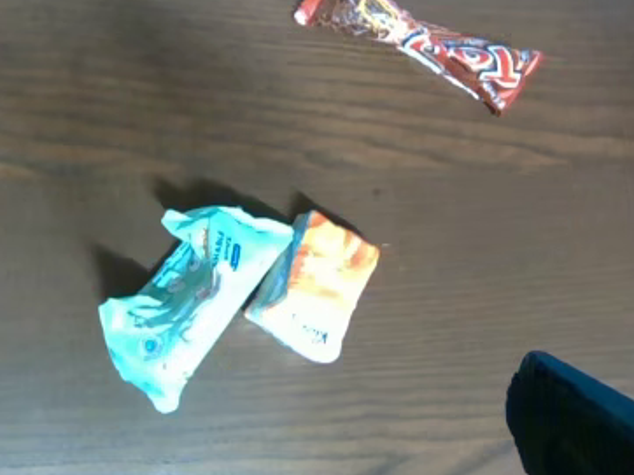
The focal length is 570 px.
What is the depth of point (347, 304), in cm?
32.8
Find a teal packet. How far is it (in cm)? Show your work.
Location: (163, 323)
Edges: (123, 379), (240, 208)
Apparent span = sqrt((240 - 123)^2 + (379 - 208)^2) = 207 px
Real span: about 10.9 cm
Distance from the camera = focal length * real span / apparent span = 570 * 10.9 / 207 = 30.0 cm
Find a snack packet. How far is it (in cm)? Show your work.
Location: (310, 288)
Edges: (286, 344), (348, 230)
Apparent span = sqrt((348 - 286)^2 + (344 - 230)^2) = 130 px
Real span: about 7.5 cm
Distance from the camera = focal length * real span / apparent span = 570 * 7.5 / 130 = 32.9 cm
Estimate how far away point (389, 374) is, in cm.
35.2
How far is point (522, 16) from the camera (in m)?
0.452
